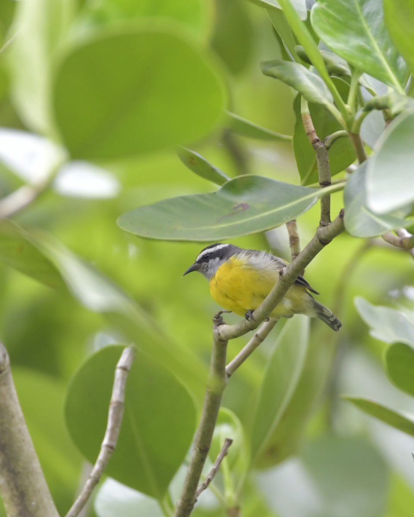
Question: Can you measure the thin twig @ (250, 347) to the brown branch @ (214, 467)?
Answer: Around 70 millimeters

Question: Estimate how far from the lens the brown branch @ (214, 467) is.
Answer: Around 533 millimeters

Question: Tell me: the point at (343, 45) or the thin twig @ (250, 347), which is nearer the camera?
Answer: The point at (343, 45)

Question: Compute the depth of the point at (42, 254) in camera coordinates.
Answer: Around 399 millimeters

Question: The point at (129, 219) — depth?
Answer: Around 427 millimeters

